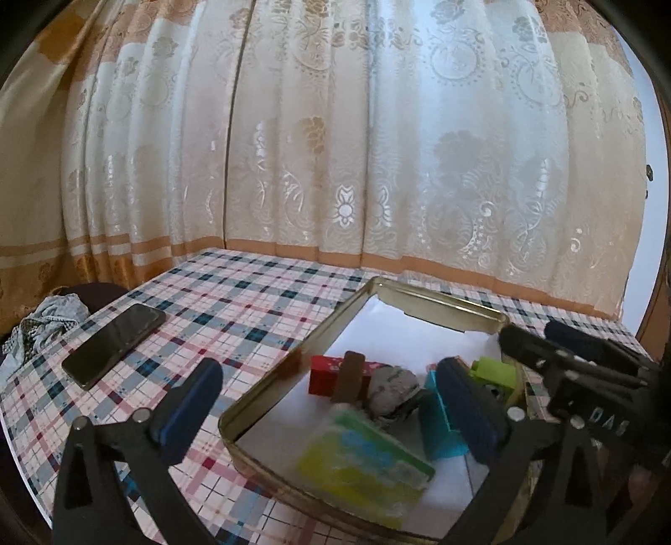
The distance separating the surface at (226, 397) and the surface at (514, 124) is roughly 60.8 cm.
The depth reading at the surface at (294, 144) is 43.6 cm.
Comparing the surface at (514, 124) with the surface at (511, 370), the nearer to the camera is the surface at (511, 370).
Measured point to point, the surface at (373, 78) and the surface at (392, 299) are 38.7 cm apart.
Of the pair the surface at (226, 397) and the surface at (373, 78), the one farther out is the surface at (373, 78).
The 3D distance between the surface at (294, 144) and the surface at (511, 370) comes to 49.0 cm.
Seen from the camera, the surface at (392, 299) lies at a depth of 35.4 cm.
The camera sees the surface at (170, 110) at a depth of 40.5 cm.
